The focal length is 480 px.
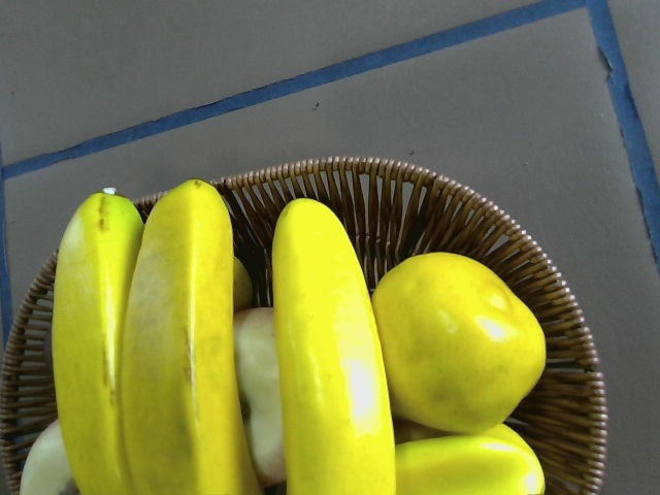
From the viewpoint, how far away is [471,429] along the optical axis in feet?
0.617

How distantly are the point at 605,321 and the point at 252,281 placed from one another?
185 millimetres

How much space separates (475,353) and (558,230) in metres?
0.106

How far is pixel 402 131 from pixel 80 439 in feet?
0.710

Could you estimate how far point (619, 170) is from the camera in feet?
0.794

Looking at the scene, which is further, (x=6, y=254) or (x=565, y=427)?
(x=6, y=254)

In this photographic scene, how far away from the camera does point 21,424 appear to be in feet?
0.909

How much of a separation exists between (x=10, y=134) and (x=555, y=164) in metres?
0.366

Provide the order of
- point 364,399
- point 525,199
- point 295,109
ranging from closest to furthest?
1. point 364,399
2. point 525,199
3. point 295,109

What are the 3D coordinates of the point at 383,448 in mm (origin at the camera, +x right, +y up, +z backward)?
(18, -70, -164)

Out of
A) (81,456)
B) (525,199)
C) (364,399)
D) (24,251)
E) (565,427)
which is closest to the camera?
(364,399)

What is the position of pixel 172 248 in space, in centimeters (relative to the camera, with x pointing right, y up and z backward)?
(-6.7, -0.1, -20.1)

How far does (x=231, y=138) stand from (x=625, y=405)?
262 millimetres

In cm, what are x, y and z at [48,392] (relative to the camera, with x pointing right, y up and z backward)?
(-17.0, -8.8, -28.6)

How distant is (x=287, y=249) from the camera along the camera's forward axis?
8.04 inches

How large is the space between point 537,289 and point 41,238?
1.040 ft

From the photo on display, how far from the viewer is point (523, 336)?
18.6 centimetres

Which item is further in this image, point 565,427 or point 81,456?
point 565,427

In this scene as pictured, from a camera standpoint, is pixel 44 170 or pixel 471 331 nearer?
pixel 471 331

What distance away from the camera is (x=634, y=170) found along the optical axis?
0.790 feet

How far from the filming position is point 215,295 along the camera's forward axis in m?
0.197

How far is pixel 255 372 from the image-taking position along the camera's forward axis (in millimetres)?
201

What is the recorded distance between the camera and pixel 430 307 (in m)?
0.186
